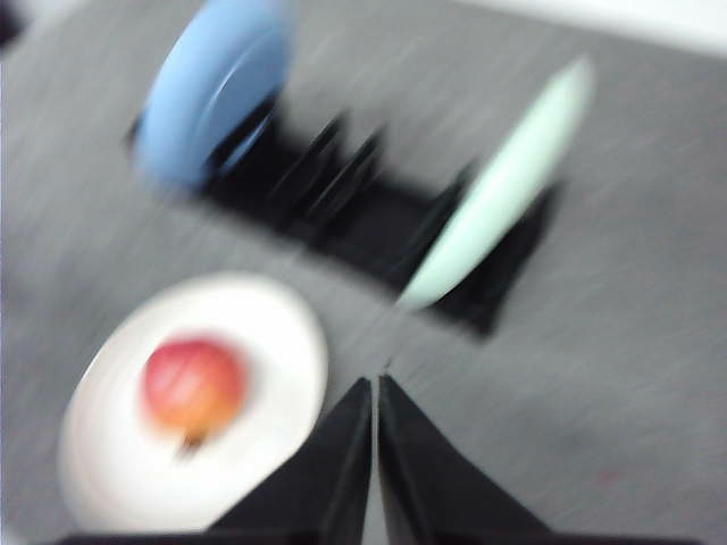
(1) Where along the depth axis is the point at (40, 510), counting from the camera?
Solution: 39.5 cm
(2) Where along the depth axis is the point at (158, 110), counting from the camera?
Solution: 41.2 cm
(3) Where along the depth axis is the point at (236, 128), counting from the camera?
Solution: 51.3 cm
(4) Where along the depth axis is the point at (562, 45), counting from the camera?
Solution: 67.5 cm
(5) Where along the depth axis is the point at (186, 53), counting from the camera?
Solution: 39.9 cm
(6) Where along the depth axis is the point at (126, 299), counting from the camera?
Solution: 50.5 cm
